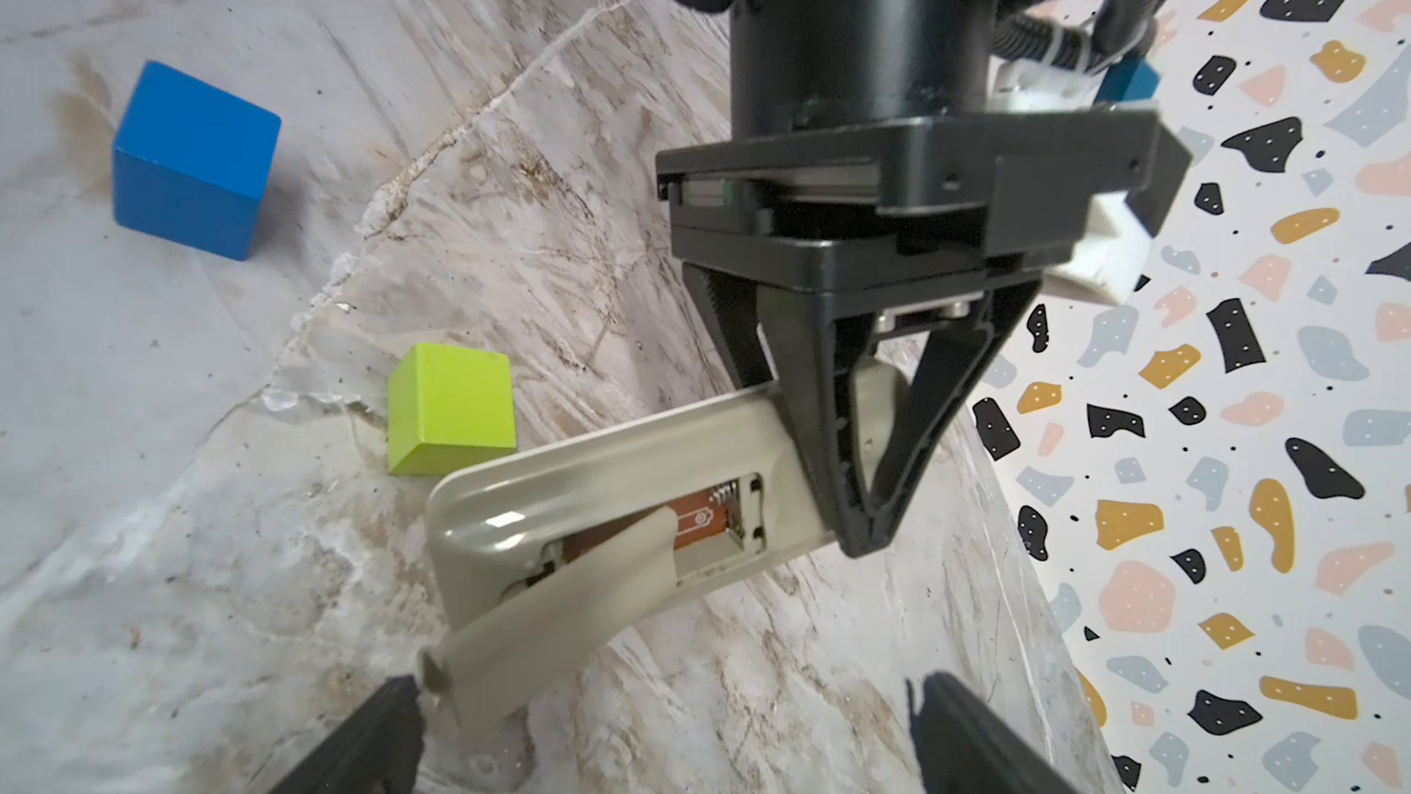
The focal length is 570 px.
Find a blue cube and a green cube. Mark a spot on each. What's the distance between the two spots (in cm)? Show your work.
Blue cube: at (194, 141), depth ~ 14.5 cm
Green cube: at (452, 413), depth ~ 16.4 cm
Gap in the image plane ~ 8.8 cm
Depth gap = 16.4 - 14.5 = 1.9 cm
Total distance = sqrt(gap in the image plane**2 + depth gap**2) = sqrt(8.8**2 + 1.9**2) = 9.0 cm
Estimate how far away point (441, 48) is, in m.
0.26
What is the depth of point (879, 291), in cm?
11.1
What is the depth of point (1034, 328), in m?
0.56
